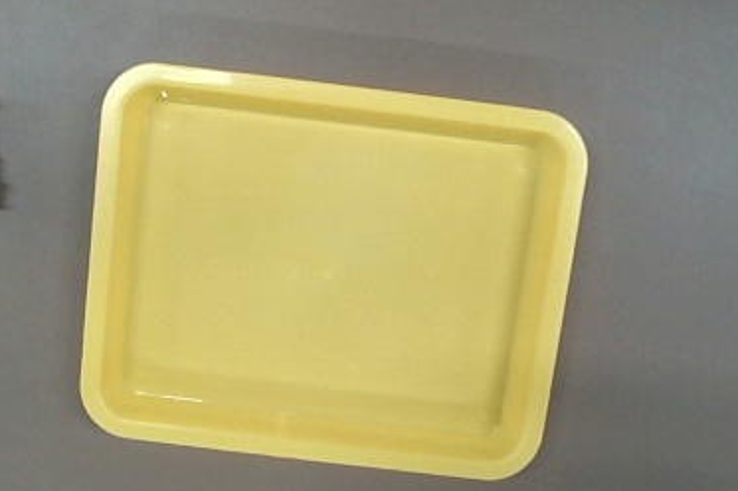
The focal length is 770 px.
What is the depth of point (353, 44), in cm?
53.8
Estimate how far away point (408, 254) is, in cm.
55.9
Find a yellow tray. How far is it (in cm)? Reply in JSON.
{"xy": [327, 268], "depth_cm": 56.1}
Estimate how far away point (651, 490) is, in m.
0.58
